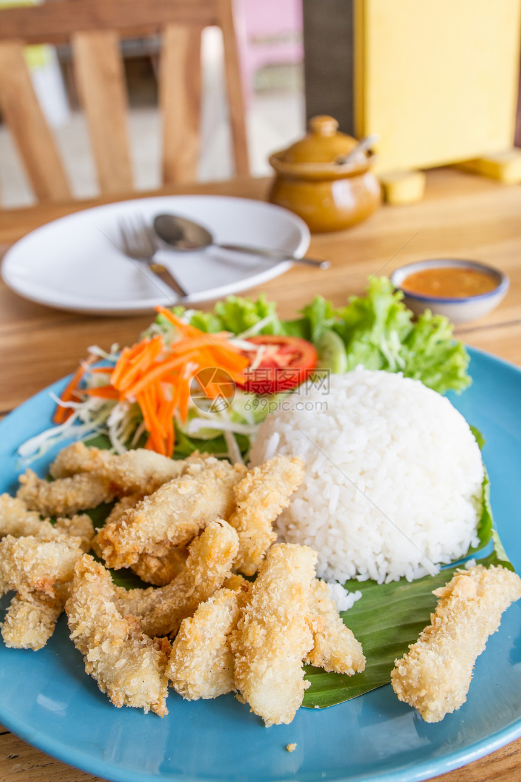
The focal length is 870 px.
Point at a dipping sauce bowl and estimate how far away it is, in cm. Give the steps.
Pixel: (451, 288)
Edges: (391, 280), (506, 291)
Apparent size = √((506 − 391)² + (291 − 280)²) = 116 px
Actual size ≈ 7.9 cm
Depth = focal length × actual size / apparent size = 870 × 7.9 / 116 = 59.2 cm
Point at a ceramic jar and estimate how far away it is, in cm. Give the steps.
Pixel: (324, 179)
Edges: (294, 144), (360, 220)
Apparent size = √((360 − 294)² + (220 − 144)²) = 101 px
Actual size ≈ 8.0 cm
Depth = focal length × actual size / apparent size = 870 × 8.0 / 101 = 68.9 cm
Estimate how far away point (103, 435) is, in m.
0.548
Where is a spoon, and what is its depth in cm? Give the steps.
Pixel: (204, 237)
Edges: (154, 227), (327, 267)
Apparent size = √((327 − 154)² + (267 − 227)²) = 178 px
Actual size ≈ 13.9 cm
Depth = focal length × actual size / apparent size = 870 × 13.9 / 178 = 67.9 cm
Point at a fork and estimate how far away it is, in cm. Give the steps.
Pixel: (145, 248)
Edges: (121, 217), (182, 298)
Apparent size = √((182 − 121)² + (298 − 217)²) = 101 px
Actual size ≈ 7.8 cm
Depth = focal length × actual size / apparent size = 870 × 7.8 / 101 = 67.2 cm
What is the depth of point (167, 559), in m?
0.439
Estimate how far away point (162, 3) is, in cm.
87.6
